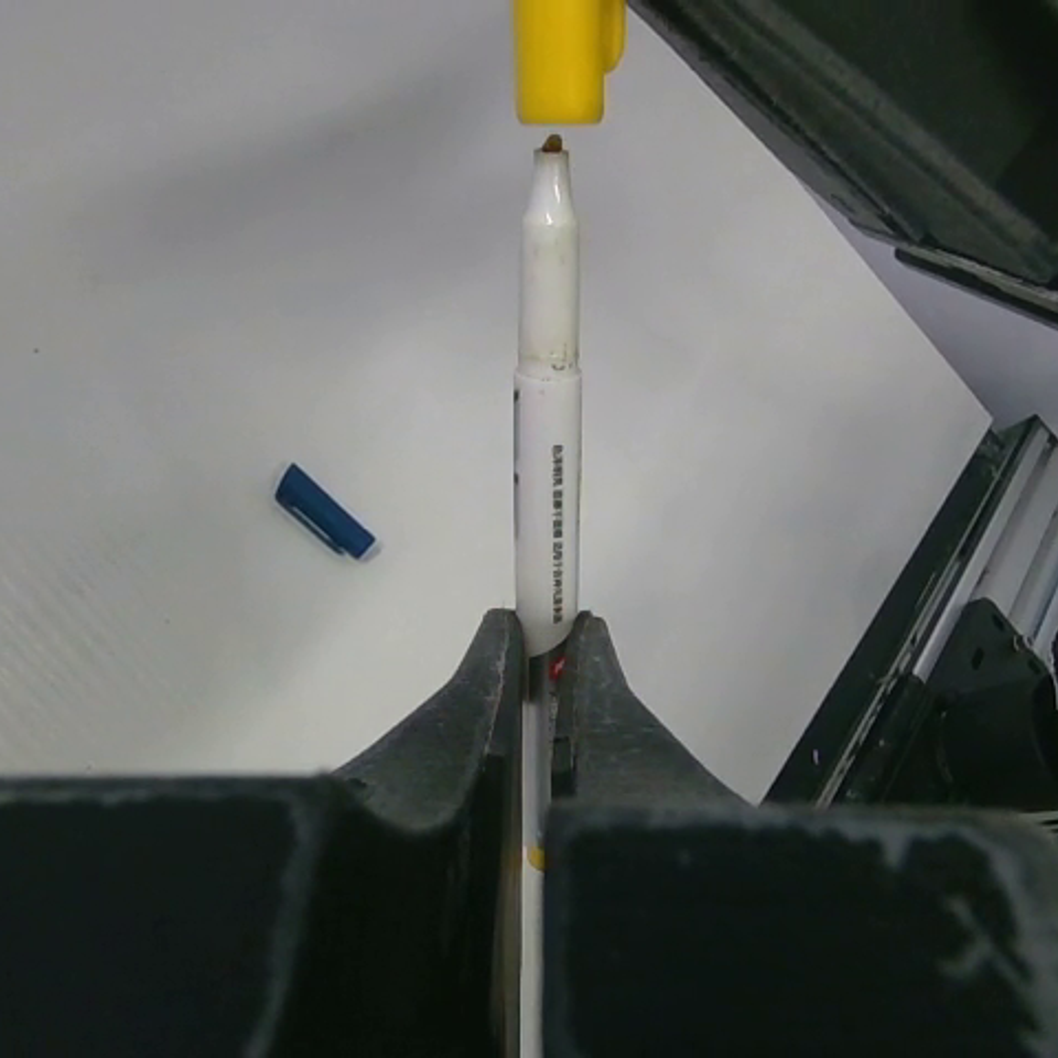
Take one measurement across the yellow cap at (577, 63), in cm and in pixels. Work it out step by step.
Actual size ≈ 1.2 cm
Endpoints: (516, 63), (618, 63)
Size in the image = 618 − 516 = 102 px
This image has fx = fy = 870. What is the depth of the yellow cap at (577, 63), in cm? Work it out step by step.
Distance from the camera = focal length × actual size / size in the image = 870 × 1.2 / 102 = 10.2 cm
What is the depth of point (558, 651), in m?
0.139
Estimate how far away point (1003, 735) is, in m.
0.394
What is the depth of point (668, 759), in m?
0.090
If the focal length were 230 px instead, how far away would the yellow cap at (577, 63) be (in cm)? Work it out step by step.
Distance from the camera = focal length × actual size / size in the image = 230 × 1.2 / 102 = 2.7 cm
